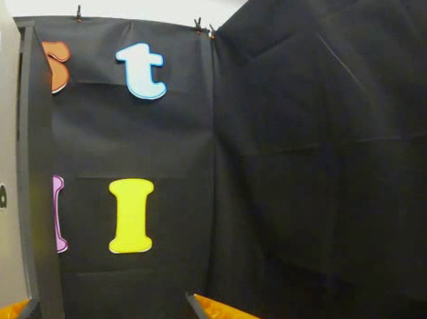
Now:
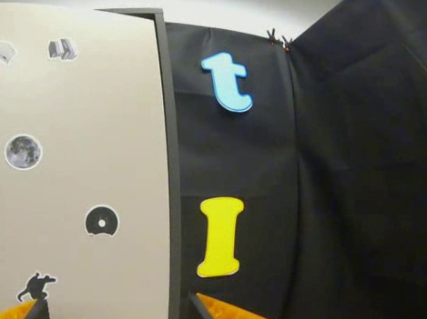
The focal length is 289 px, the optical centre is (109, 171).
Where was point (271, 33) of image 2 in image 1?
[198, 21]
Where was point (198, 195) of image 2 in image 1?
[105, 177]
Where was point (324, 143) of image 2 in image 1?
[237, 127]
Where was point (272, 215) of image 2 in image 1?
[185, 196]
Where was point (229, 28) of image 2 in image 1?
[151, 19]
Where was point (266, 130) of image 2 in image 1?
[181, 116]
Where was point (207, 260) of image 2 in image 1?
[118, 237]
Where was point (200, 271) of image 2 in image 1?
[112, 247]
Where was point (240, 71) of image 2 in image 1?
[157, 60]
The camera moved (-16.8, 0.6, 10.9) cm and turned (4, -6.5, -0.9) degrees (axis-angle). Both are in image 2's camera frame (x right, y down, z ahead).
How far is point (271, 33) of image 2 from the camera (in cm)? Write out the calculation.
Match in image 1: (198, 21)
Lens distortion: too large to triangulate
Depth ≈ 97.9 cm
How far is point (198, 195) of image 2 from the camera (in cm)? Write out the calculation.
Match in image 1: (105, 177)
Lens distortion: too large to triangulate
Depth ≈ 85.0 cm
